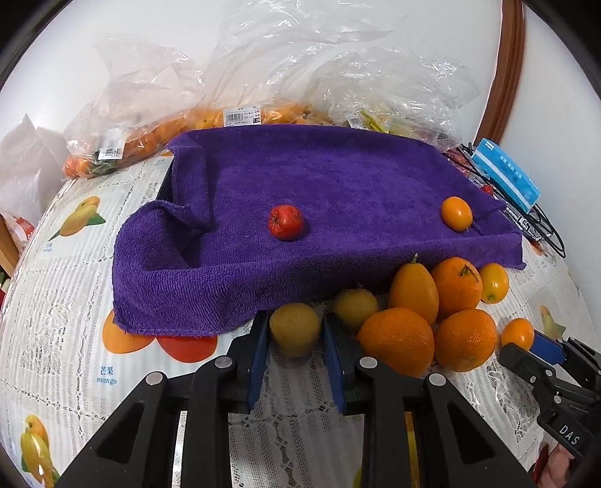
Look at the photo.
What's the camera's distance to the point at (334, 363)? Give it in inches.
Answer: 3.1 in, roughly.
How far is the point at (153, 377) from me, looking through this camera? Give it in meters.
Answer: About 0.063 m.
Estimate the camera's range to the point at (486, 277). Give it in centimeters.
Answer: Its depth is about 13.9 cm.
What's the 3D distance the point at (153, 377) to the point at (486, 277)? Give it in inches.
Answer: About 8.7 in.
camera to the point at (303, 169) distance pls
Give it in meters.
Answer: Approximately 0.230 m.
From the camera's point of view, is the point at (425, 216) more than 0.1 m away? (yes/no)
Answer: yes
